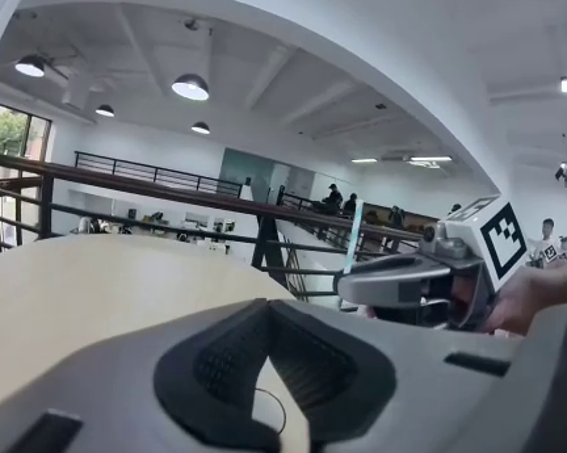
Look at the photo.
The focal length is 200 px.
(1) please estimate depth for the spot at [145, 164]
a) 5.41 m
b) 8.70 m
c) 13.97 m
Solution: a)
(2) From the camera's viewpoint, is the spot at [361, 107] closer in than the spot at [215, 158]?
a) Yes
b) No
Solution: a)
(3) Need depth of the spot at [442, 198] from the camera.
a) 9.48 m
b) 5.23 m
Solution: b)
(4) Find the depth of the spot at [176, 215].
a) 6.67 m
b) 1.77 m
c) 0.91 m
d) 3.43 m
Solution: a)
